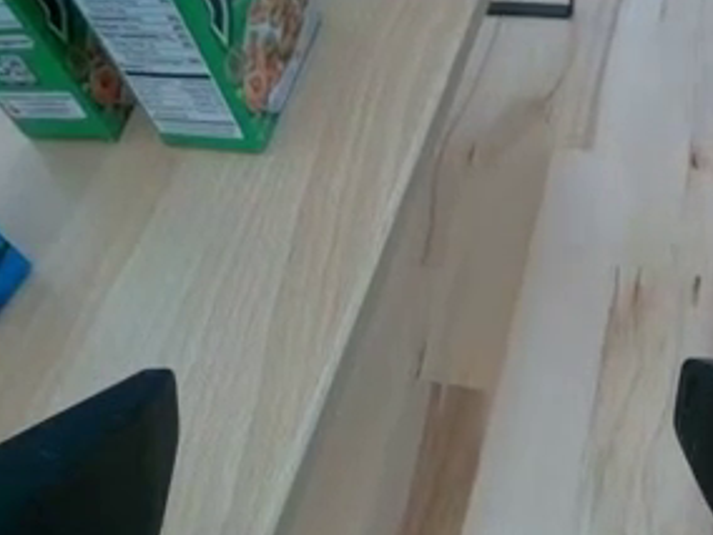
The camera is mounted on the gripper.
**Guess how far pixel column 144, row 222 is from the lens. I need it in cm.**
Approximately 29.3 centimeters.

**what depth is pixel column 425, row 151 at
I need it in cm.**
The depth is 28.9 centimeters.

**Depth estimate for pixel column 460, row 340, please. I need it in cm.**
40.6 centimeters or so.

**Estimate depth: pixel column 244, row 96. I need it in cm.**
28.2 centimeters.

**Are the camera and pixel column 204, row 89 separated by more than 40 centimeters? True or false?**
false

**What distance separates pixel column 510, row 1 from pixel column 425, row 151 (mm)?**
Roughly 285 millimeters in a straight line.

